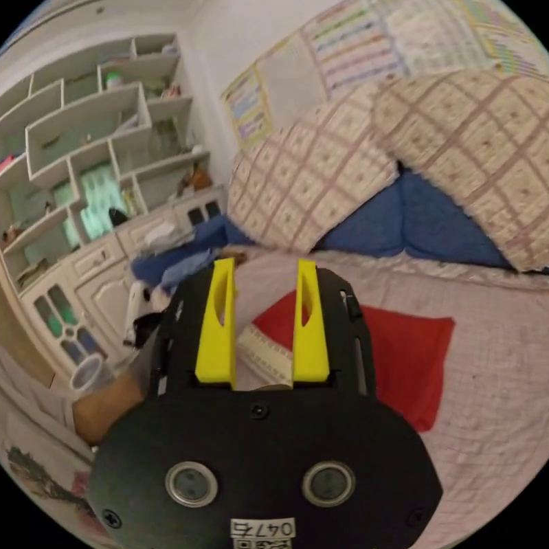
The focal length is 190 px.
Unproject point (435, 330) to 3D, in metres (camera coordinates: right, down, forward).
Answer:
(0.356, 0.131, 0.330)

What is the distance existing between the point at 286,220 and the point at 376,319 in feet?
2.044

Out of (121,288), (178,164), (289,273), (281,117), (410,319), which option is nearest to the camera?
(410,319)

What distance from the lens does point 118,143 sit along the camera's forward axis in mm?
1156

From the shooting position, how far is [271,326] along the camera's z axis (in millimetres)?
516

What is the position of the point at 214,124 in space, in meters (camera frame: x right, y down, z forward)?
(-0.617, -1.520, 1.543)

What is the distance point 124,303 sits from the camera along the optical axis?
1.377m

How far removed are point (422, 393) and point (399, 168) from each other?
706mm

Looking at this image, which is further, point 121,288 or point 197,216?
point 197,216

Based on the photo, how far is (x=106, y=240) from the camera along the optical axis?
3.904ft

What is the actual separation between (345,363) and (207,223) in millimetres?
1546

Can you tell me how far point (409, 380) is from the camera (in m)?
0.276

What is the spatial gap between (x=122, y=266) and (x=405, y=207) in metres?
1.923

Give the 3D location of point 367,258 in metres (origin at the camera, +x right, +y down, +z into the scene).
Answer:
(0.368, -0.062, 0.703)

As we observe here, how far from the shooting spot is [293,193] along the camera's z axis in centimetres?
84.0

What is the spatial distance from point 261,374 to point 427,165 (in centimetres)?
76.8

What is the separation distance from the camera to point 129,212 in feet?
4.694

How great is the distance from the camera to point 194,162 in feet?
5.766

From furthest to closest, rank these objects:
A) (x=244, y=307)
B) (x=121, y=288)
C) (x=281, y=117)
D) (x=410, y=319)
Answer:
1. (x=121, y=288)
2. (x=281, y=117)
3. (x=244, y=307)
4. (x=410, y=319)

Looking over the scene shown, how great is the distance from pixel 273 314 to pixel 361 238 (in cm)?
43.6

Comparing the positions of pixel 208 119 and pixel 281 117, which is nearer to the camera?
pixel 281 117

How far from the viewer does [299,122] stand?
2.441 ft

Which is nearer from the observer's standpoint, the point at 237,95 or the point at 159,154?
the point at 237,95
